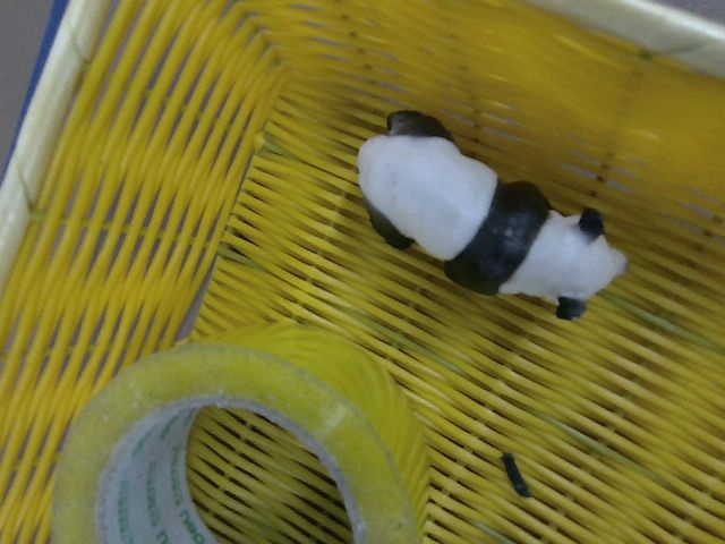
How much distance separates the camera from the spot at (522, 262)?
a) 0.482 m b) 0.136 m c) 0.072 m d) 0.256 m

b

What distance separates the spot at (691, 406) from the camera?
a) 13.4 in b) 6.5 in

b

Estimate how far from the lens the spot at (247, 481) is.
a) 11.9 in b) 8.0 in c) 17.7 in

b

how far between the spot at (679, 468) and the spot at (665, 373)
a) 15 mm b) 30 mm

b

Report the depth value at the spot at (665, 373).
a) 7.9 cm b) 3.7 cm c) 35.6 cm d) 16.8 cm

d

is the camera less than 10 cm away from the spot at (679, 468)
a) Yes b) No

b

